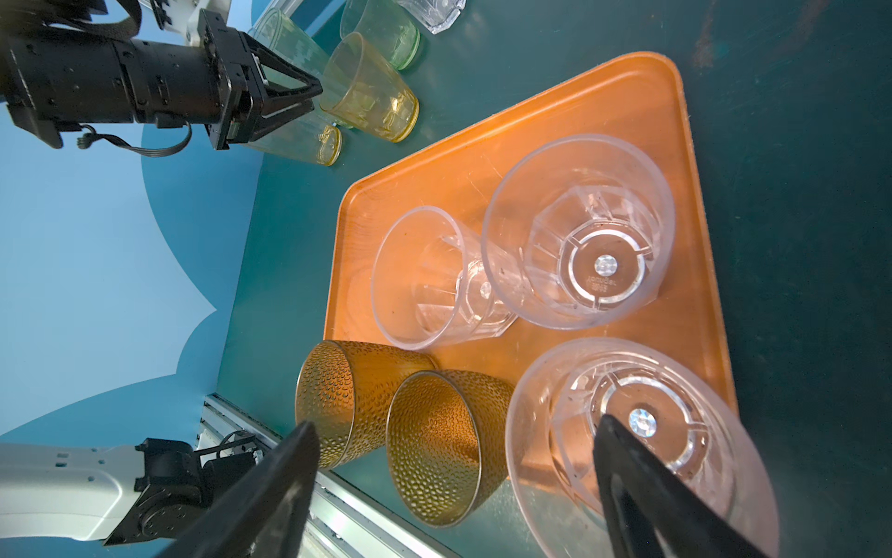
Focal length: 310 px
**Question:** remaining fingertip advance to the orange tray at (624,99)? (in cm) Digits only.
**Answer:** 18.8

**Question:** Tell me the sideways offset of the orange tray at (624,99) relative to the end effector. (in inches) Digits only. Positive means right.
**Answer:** +5.1

